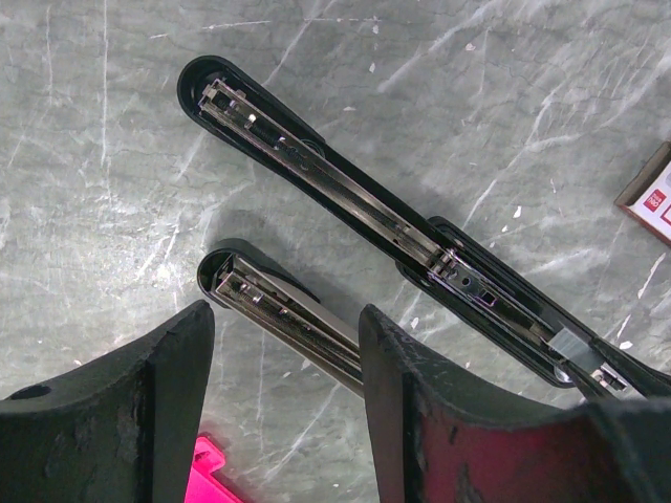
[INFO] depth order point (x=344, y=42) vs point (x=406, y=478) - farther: Point (x=344, y=42)
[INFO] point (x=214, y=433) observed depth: 27 centimeters
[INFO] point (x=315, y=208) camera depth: 23 centimeters
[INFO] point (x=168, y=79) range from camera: 19 centimeters
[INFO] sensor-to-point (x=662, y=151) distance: 25 centimeters
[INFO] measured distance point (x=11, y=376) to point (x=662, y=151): 37 centimeters
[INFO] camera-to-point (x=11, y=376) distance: 23 centimeters
